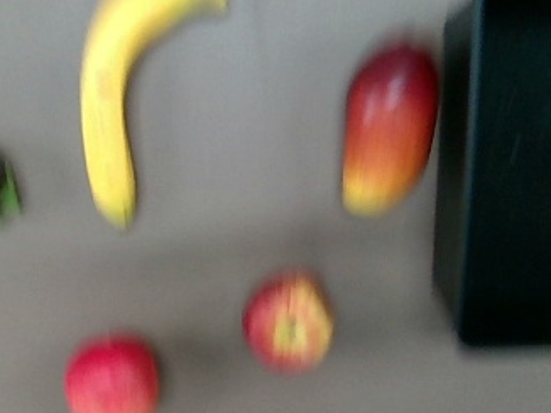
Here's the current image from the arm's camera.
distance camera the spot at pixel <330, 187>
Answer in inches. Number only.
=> 20.8
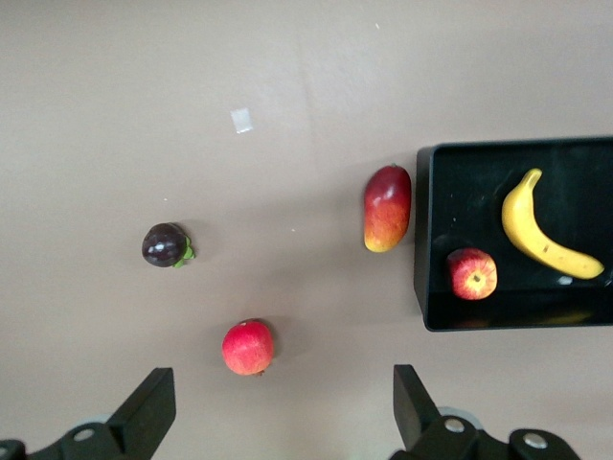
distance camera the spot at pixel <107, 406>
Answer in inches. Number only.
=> 25.6
